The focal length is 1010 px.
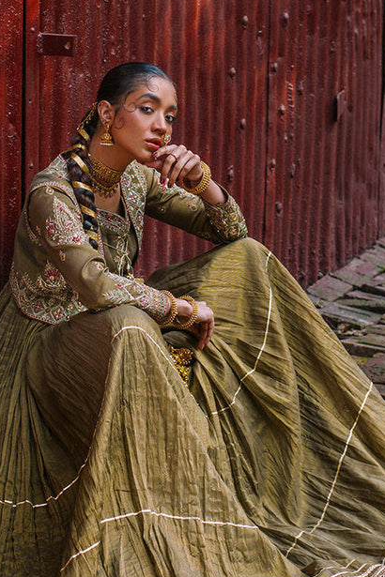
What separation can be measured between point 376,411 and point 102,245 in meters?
1.18

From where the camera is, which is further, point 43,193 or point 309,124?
point 309,124

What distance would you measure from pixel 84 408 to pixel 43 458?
0.87 feet

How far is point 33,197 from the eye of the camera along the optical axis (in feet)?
11.0

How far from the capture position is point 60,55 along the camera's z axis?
4.12 meters

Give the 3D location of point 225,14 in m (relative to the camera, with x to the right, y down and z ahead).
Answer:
(0.18, -1.47, 5.43)

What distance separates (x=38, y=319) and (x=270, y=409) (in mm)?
874

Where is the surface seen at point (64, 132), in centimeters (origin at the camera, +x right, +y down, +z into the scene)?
(-53, -65, 421)

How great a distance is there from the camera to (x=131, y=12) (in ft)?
15.2

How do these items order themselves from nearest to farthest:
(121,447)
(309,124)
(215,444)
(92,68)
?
1. (121,447)
2. (215,444)
3. (92,68)
4. (309,124)

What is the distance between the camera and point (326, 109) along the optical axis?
22.1 feet

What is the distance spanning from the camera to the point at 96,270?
3.15 meters

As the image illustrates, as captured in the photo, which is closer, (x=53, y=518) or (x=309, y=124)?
(x=53, y=518)

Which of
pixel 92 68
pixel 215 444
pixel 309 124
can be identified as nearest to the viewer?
pixel 215 444

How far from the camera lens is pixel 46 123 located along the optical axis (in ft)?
13.4

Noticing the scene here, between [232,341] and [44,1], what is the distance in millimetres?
1567

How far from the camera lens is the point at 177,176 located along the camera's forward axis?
11.8 feet

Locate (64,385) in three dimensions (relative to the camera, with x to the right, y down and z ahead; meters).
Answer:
(-0.41, 0.31, 3.23)

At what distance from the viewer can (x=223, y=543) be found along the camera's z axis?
3080mm

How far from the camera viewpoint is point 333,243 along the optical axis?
22.9ft

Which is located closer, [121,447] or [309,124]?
[121,447]

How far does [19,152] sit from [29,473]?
1285 mm

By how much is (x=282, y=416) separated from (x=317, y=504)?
0.34 metres
